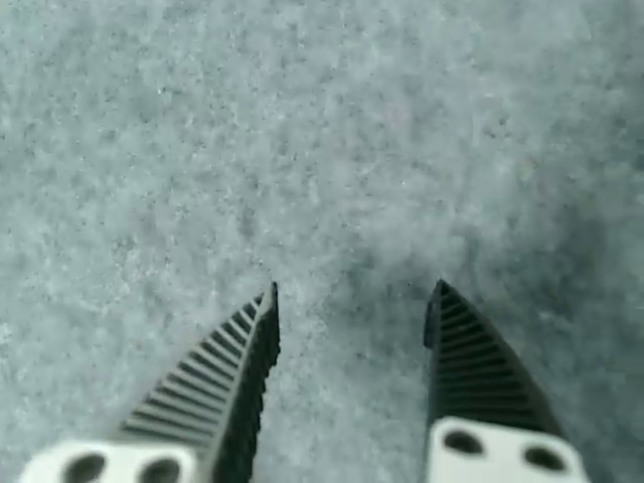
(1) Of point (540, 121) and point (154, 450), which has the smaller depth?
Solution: point (154, 450)
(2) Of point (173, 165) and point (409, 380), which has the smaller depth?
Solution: point (409, 380)
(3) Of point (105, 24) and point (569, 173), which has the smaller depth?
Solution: point (569, 173)
